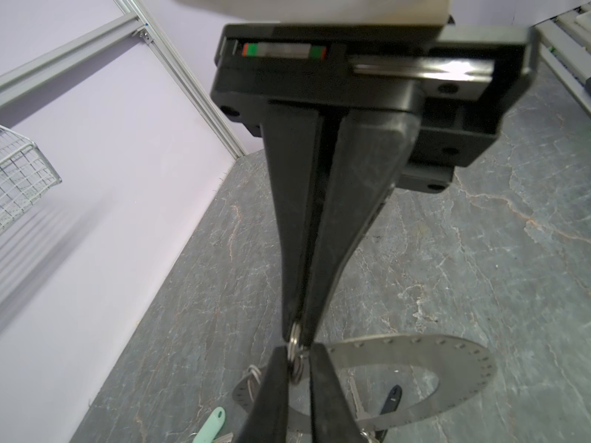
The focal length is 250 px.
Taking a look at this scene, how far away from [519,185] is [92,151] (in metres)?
0.719

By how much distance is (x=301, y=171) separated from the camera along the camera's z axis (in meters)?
0.081

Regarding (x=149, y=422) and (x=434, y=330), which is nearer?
(x=434, y=330)

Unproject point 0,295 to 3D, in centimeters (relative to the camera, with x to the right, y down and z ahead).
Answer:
(-45.8, 10.8, 38.4)

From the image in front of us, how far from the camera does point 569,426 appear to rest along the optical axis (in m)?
0.171

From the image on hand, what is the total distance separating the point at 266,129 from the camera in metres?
0.082

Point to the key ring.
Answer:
[295, 365]

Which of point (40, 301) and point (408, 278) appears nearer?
point (408, 278)

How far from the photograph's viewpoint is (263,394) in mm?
70

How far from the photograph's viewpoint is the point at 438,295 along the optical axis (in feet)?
0.860

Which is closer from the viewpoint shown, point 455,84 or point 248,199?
point 455,84

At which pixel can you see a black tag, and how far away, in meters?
(392, 398), 0.226 meters

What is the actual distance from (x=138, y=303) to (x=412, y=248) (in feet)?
1.794

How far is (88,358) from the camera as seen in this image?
455mm

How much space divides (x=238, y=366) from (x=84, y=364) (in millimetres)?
338

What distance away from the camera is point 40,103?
0.446 metres

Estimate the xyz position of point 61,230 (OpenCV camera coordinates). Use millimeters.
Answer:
(-428, 16, 452)

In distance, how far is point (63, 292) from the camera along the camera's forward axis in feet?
1.452

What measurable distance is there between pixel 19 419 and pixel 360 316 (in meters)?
0.538
